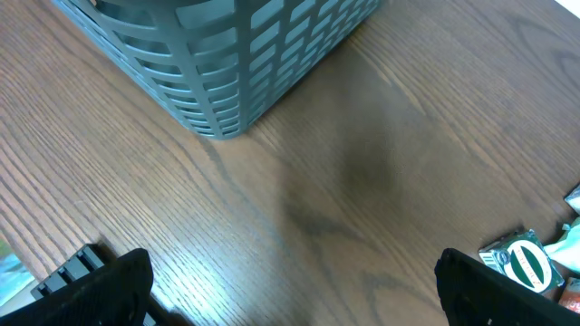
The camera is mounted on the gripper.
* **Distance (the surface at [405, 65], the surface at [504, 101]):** 0.149 metres
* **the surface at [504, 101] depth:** 0.410 metres
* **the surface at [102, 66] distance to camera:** 0.358 metres
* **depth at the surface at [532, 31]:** 0.450 metres
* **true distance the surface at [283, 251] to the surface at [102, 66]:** 0.312 metres
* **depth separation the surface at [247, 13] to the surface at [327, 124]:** 0.217 metres
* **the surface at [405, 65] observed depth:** 0.409 metres
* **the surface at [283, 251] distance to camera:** 0.325 metres
